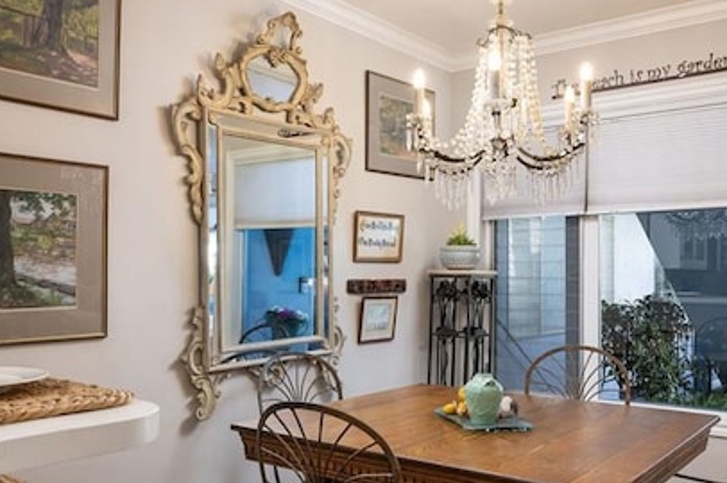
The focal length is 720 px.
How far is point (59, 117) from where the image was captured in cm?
243

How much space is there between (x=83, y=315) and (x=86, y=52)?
876 millimetres

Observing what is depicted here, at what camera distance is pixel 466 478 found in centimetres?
186

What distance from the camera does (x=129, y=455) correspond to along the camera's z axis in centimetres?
258

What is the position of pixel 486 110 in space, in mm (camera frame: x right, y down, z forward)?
(424, -451, 2500)

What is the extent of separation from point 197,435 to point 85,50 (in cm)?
145

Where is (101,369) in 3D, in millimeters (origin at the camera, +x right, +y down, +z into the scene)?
(-888, 437, 2494)

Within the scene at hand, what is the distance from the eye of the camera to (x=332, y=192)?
11.2 ft

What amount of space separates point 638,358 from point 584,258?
60cm

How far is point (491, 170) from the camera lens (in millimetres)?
2521

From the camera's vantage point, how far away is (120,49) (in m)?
2.61

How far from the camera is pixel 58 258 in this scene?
93.8 inches

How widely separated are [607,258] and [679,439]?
67.5 inches

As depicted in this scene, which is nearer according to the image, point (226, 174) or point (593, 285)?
point (226, 174)

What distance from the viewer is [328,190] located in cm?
339

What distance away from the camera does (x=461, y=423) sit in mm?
2356

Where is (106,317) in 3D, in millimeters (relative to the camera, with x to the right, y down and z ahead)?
(-872, 262, 2508)

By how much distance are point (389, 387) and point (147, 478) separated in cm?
147

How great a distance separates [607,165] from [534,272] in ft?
2.45

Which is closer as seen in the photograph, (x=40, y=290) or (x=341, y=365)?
(x=40, y=290)

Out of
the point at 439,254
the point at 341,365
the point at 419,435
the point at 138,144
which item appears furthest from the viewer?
the point at 439,254

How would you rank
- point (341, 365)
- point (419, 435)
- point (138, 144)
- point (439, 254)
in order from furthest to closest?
point (439, 254), point (341, 365), point (138, 144), point (419, 435)

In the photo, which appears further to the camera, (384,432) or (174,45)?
(174,45)
